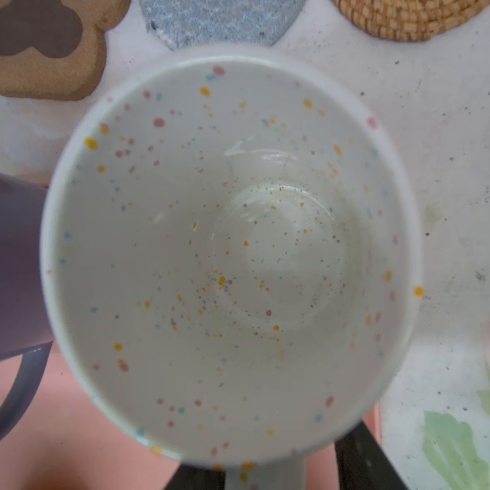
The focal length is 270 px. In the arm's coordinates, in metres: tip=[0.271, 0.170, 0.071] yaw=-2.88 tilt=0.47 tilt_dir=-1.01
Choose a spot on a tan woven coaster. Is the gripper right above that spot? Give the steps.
Tan woven coaster: pixel (391, 19)
Spot straight below the gripper: (301, 351)
Gap right in the picture ≈ 0.045 m
Gap up in the picture ≈ 0.165 m
Picture right, in the arm's axes = (cos(yaw), sin(yaw)) = (cos(-2.88), sin(-2.88)) = (-0.966, -0.259)
Picture up, in the arm's axes = (-sin(yaw), cos(yaw)) = (0.259, -0.966)
Move = gap right × picture right + gap up × picture up = 0.045 × (-0.966, -0.259) + 0.165 × (0.259, -0.966) = (-0.001, -0.171) m
Goal = tip + move = (0.271, 0.170) + (-0.001, -0.171) = (0.270, -0.001) m
Length of the move = √((-0.001)² + (-0.171)²) = 0.171 m
Lined up (within 0.02 m)? 0.171 ≥ 0.02, so no
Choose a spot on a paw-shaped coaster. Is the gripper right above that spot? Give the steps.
Paw-shaped coaster: pixel (40, 48)
Spot straight below the gripper: (301, 351)
Gap right in the picture ≈ -0.160 m
Gap up in the picture ≈ 0.166 m
Picture right, in the arm's axes = (cos(yaw), sin(yaw)) = (cos(-2.88), sin(-2.88)) = (-0.966, -0.259)
Picture up, in the arm's axes = (-sin(yaw), cos(yaw)) = (0.259, -0.966)
Move = gap right × picture right + gap up × picture up = -0.160 × (-0.966, -0.259) + 0.166 × (0.259, -0.966) = (0.198, -0.119) m
Goal = tip + move = (0.271, 0.170) + (0.198, -0.119) = (0.469, 0.051) m
Length of the move = √(0.198² + (-0.119)²) = 0.231 m
Lined up (within 0.02 m)? 0.231 ≥ 0.02, so no
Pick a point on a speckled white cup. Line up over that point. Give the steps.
Speckled white cup: pixel (233, 243)
Spot straight below the gripper: (301, 351)
Gap right in the picture ≈ -0.035 m
Gap up in the picture ≈ 0.055 m
Picture right, in the arm's axes = (cos(yaw), sin(yaw)) = (cos(-2.88), sin(-2.88)) = (-0.966, -0.259)
Picture up, in the arm's axes = (-sin(yaw), cos(yaw)) = (0.259, -0.966)
Move = gap right × picture right + gap up × picture up = -0.035 × (-0.966, -0.259) + 0.055 × (0.259, -0.966) = (0.048, -0.044) m
Goal = tip + move = (0.271, 0.170) + (0.048, -0.044) = (0.319, 0.126) m
Length of the move = √(0.048² + (-0.044)²) = 0.065 m
Lined up before the move (within 0.02 m)? 0.065 ≥ 0.02, so no
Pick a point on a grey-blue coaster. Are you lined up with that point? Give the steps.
Grey-blue coaster: pixel (190, 23)
Spot straight below the gripper: (301, 351)
Gap right in the picture ≈ -0.066 m
Gap up in the picture ≈ 0.173 m
Picture right, in the arm's axes = (cos(yaw), sin(yaw)) = (cos(-2.88), sin(-2.88)) = (-0.966, -0.259)
Picture up, in the arm's axes = (-sin(yaw), cos(yaw)) = (0.259, -0.966)
Move = gap right × picture right + gap up × picture up = -0.066 × (-0.966, -0.259) + 0.173 × (0.259, -0.966) = (0.109, -0.150) m
Goal = tip + move = (0.271, 0.170) + (0.109, -0.150) = (0.380, 0.020) m
Length of the move = √(0.109² + (-0.150)²) = 0.185 m
Lined up (within 0.02 m)? 0.185 ≥ 0.02, so no
